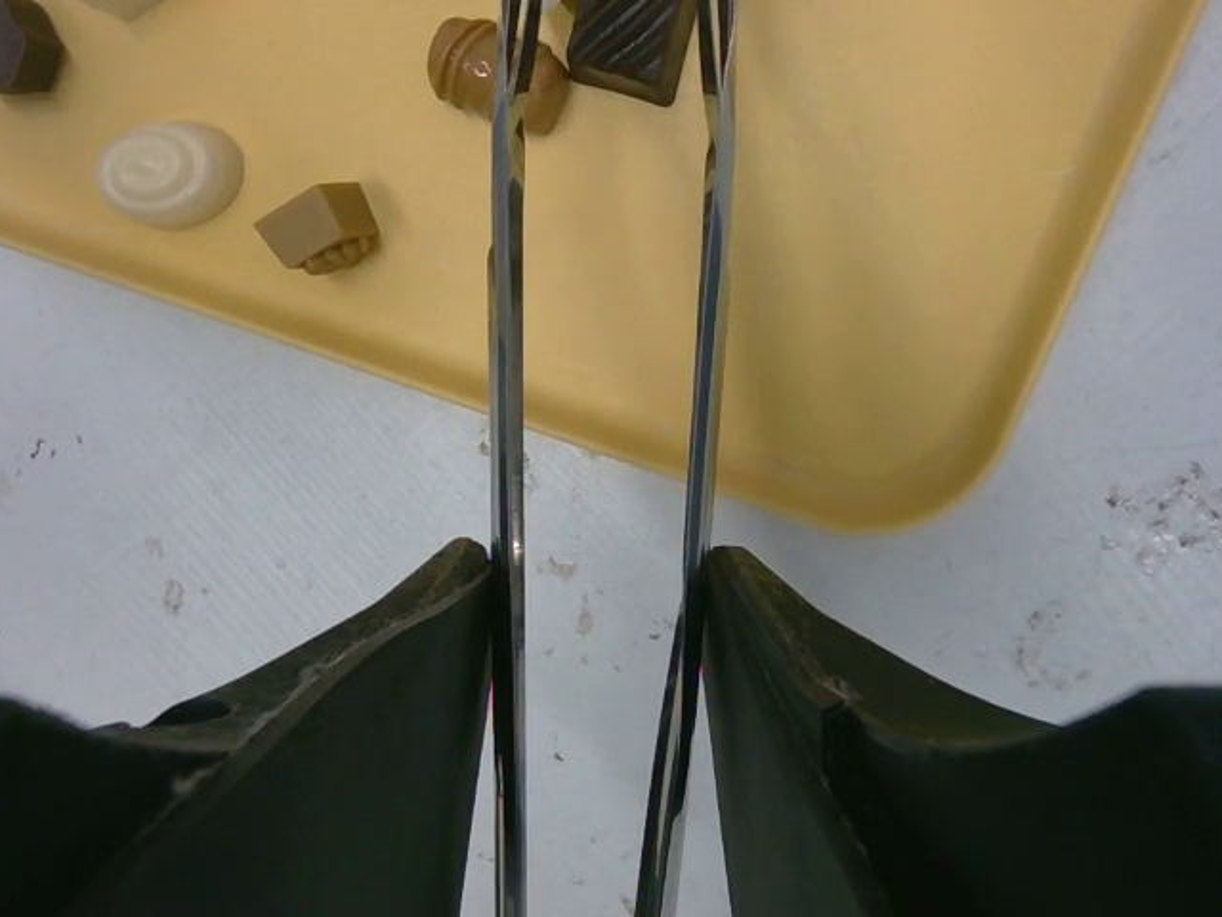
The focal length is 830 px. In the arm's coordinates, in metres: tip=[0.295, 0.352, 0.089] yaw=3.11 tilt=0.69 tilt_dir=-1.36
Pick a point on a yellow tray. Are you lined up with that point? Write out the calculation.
Yellow tray: at (948, 115)
Going straight down, the gripper lands at: (649, 475)
Gap right in the image ~ 0.067 m
Gap up in the image ~ 0.085 m
Image right, in the arm's axes = (cos(yaw), sin(yaw)) = (cos(3.11), sin(3.11)) = (-1.000, 0.032)
Image up, in the arm's axes = (-sin(yaw), cos(yaw)) = (-0.032, -1.000)
Move = gap right * image right + gap up * image up = 0.067 * (-1.000, 0.032) + 0.085 * (-0.032, -1.000) = (-0.070, -0.083) m
New position = tip + move = (0.295, 0.352) + (-0.070, -0.083) = (0.225, 0.269) m
Length of the move = sqrt((-0.070)**2 + (-0.083)**2) = 0.109 m
Lined up (within 0.02 m)? 0.109 >= 0.02, so no
